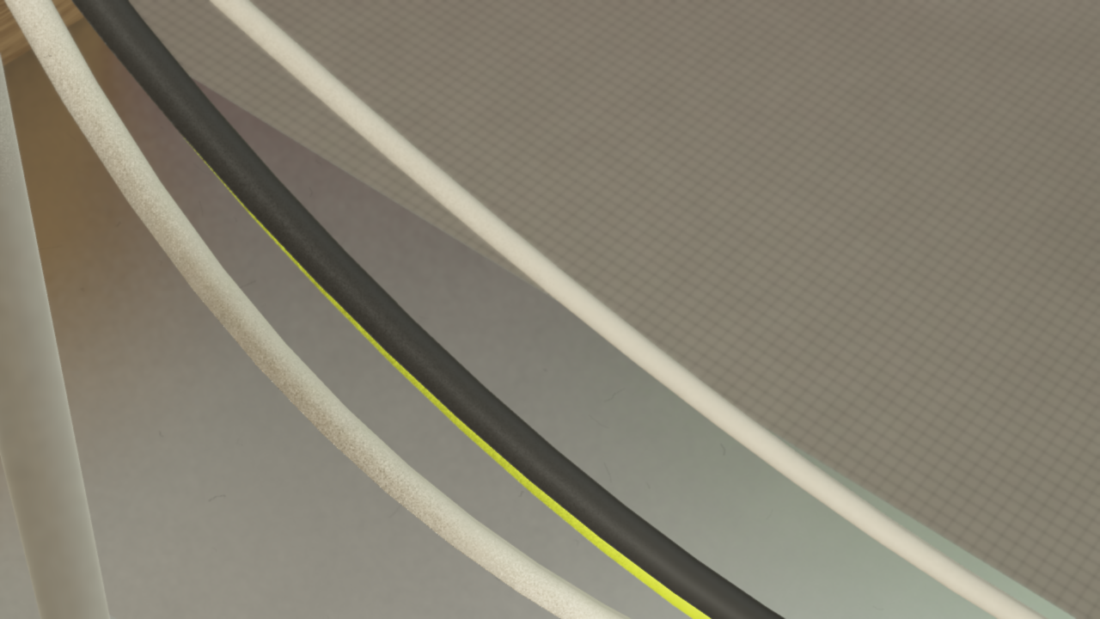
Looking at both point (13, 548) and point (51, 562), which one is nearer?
point (51, 562)

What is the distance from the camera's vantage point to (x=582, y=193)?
6.311ft

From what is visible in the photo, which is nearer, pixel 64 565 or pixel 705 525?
pixel 64 565

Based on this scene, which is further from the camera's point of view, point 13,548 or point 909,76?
point 909,76

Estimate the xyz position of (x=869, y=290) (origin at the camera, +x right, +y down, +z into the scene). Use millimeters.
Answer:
(336, -20, 1857)

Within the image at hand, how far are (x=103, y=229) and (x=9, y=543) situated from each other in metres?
0.160

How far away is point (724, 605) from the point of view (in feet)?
1.132

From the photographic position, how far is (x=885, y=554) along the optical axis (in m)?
0.655

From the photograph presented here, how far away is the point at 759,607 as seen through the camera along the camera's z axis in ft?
1.137

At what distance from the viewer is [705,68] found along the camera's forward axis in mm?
2086

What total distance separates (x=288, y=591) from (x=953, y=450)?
119.7 centimetres

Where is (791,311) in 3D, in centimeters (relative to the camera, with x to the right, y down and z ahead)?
(25.0, 0.2, 182.8)

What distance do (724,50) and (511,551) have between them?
5.866ft

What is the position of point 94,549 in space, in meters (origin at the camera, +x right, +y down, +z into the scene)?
(-0.122, 0.064, 0.473)

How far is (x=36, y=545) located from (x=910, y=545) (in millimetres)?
246

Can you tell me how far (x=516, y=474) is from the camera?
34.9 centimetres

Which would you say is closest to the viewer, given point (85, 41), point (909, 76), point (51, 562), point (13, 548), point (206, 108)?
point (206, 108)

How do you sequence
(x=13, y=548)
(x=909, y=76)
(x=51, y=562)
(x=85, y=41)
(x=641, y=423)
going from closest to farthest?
(x=51, y=562) → (x=13, y=548) → (x=641, y=423) → (x=85, y=41) → (x=909, y=76)

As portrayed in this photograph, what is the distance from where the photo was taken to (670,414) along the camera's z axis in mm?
692

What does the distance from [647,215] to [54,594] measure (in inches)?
57.71

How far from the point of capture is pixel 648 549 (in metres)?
0.345

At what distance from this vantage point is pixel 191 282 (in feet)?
1.167

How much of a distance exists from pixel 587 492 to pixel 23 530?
182 mm
